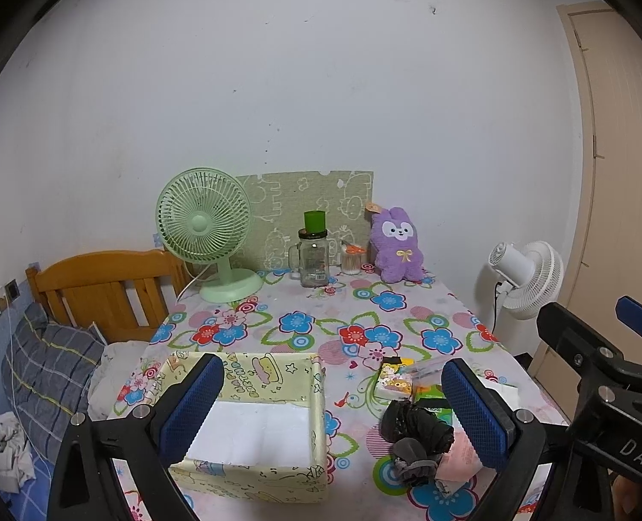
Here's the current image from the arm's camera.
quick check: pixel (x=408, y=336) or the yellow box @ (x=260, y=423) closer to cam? That's the yellow box @ (x=260, y=423).
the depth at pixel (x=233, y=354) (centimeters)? Somewhere near 29.0 centimeters.
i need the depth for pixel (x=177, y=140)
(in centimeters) Maybe 62.2 centimeters.
